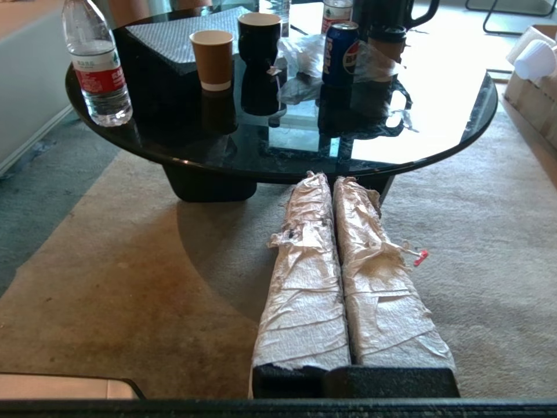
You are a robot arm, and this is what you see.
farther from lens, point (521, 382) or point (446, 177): point (446, 177)
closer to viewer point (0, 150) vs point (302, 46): point (302, 46)
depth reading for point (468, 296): 89.8 centimetres
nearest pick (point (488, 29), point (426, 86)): point (426, 86)
